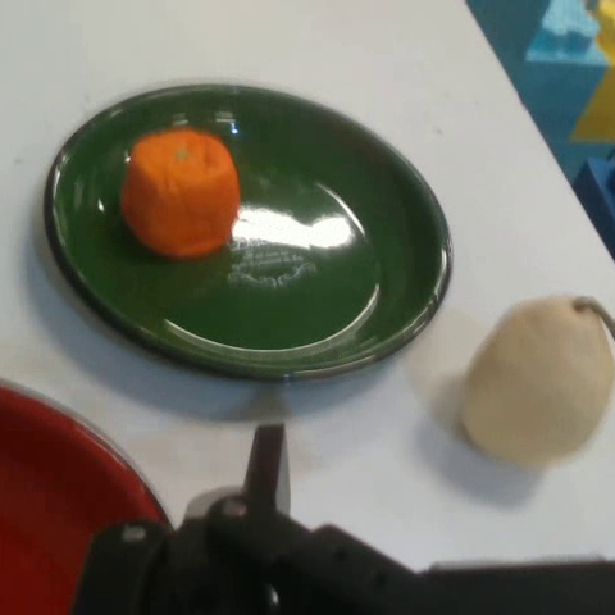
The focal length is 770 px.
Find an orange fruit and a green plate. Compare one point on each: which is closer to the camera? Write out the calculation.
Orange fruit: at (181, 188), depth ≈ 40.4 cm
Green plate: at (332, 269), depth ≈ 45.3 cm
Depths: 40.4 < 45.3
Closer: orange fruit
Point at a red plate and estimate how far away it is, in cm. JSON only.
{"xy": [10, 486], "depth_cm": 31.7}
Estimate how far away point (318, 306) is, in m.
0.432
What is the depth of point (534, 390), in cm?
34.7
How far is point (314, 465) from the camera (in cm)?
36.9
